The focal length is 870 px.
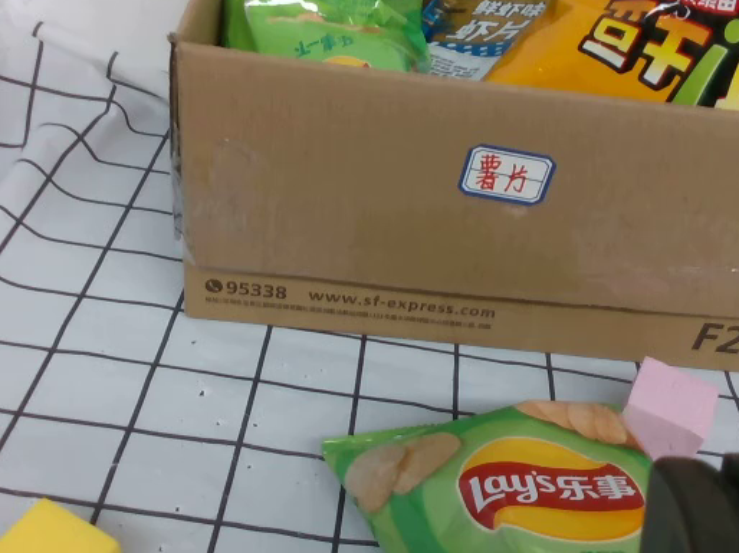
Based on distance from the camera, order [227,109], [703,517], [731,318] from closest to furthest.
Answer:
[703,517] → [227,109] → [731,318]

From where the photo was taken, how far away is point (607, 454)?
377 mm

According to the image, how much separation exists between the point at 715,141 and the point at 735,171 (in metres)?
0.03

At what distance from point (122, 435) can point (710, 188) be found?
0.30 meters

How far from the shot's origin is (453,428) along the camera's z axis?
0.39 metres

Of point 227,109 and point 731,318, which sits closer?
point 227,109

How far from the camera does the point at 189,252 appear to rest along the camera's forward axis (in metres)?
0.42

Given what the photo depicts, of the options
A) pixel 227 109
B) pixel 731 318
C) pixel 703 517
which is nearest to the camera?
pixel 703 517

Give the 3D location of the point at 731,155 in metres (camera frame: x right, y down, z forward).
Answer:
(0.165, -0.055, 0.401)

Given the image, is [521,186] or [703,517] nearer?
[703,517]

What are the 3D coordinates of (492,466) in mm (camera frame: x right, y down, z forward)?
(51, 79, 358)

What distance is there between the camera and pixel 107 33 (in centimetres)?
61.1

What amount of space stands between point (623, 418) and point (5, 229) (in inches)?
13.70

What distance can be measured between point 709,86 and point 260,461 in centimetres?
28.6

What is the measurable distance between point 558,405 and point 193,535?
174 millimetres

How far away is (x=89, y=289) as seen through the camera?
0.47 meters

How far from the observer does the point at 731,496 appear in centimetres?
9.7

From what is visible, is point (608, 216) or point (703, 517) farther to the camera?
point (608, 216)

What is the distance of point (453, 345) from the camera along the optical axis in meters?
0.48

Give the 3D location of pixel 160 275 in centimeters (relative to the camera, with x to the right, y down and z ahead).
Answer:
(-11.7, -0.1, 48.8)

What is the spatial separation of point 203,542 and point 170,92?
7.45 inches

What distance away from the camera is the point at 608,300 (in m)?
0.46

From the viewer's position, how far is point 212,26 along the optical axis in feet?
1.37
